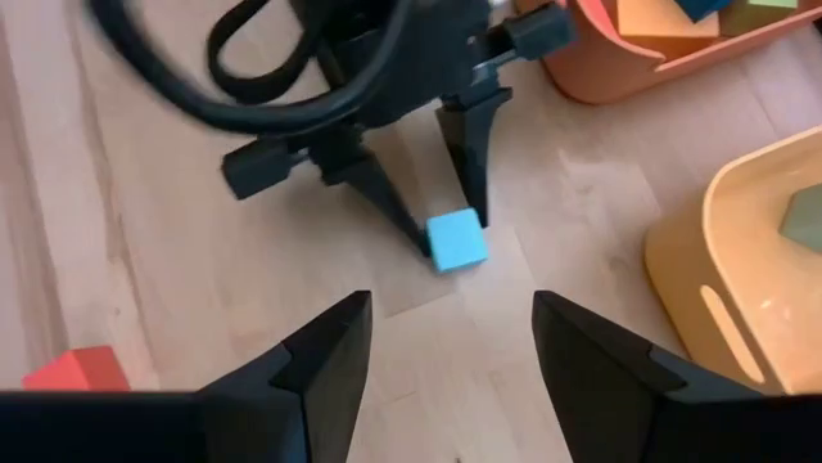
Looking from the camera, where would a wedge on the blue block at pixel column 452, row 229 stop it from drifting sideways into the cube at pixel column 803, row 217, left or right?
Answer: right
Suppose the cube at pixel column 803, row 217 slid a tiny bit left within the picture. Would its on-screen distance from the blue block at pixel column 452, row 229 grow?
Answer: no
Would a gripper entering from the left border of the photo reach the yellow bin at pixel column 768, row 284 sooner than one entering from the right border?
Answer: no
